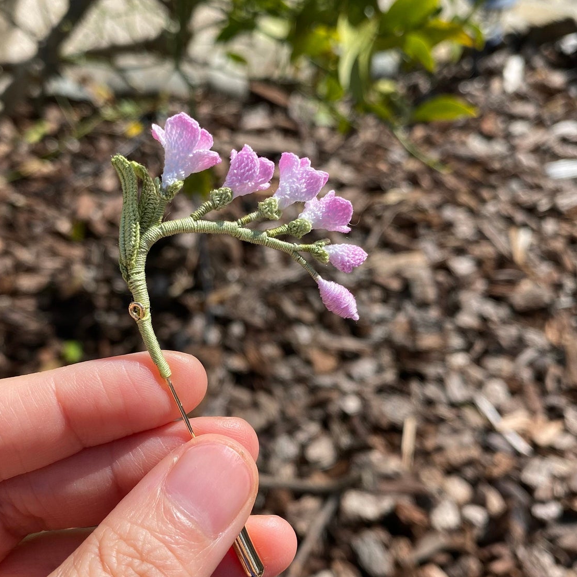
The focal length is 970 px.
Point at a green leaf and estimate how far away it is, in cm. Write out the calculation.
Location: (127, 215)
Endpoints: (122, 155), (128, 277)
Apparent span = √((128 - 122)² + (277 - 155)²) = 122 px
True span ≈ 1.9 cm
Distance = focal length × true span / apparent span = 970 × 1.9 / 122 = 15.1 cm
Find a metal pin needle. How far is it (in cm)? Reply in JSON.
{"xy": [243, 537], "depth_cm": 17.0}
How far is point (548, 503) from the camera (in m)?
0.24
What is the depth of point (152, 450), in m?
0.19
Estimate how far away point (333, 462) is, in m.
0.25
